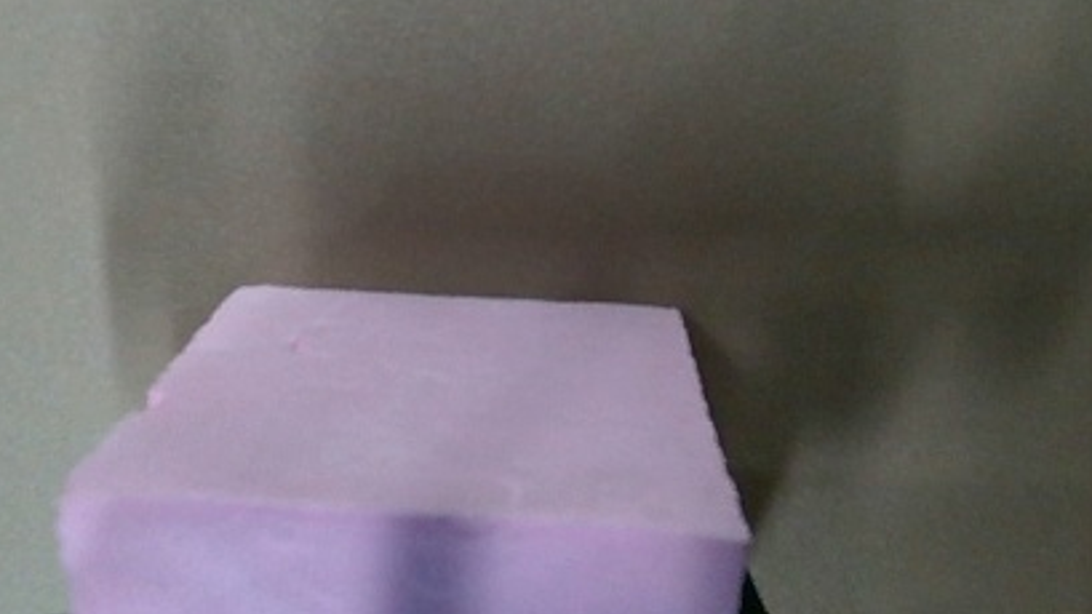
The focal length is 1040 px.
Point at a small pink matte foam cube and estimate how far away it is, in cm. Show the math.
Location: (404, 559)
Endpoints: (62, 557), (743, 557)
Span in pixels = 743 - 62 = 681 px
True span ≈ 6.2 cm
Depth = focal length · true span / span in pixels = 1040 · 6.2 / 681 = 9.5 cm
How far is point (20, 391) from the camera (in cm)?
15.5
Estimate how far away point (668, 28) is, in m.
0.14
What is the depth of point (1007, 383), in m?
0.14
